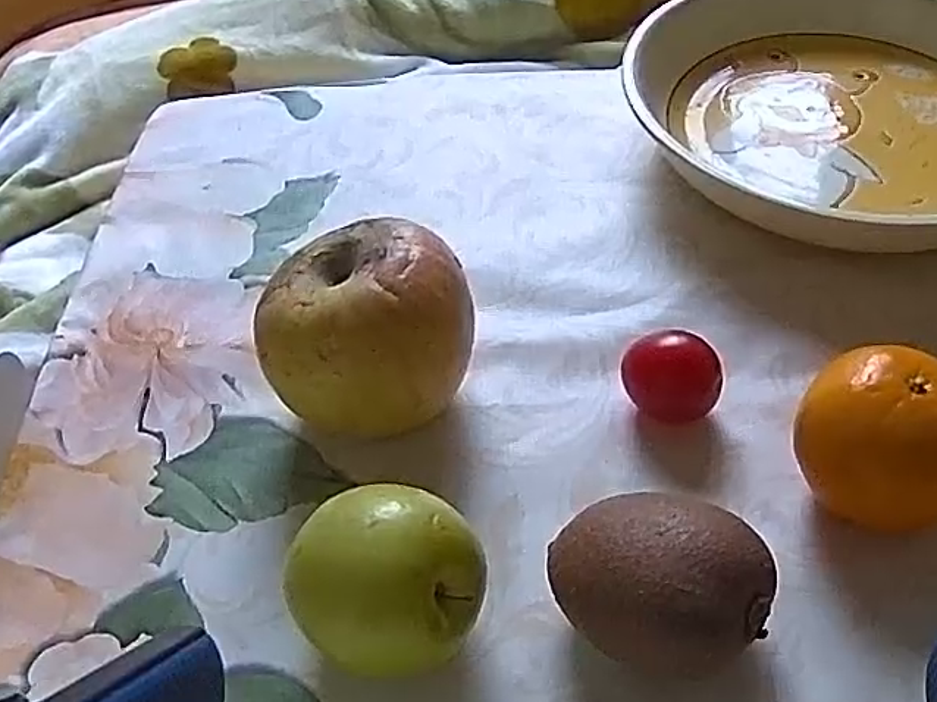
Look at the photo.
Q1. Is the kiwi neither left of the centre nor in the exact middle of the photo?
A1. yes

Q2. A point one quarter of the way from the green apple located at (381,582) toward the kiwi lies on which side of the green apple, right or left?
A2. right

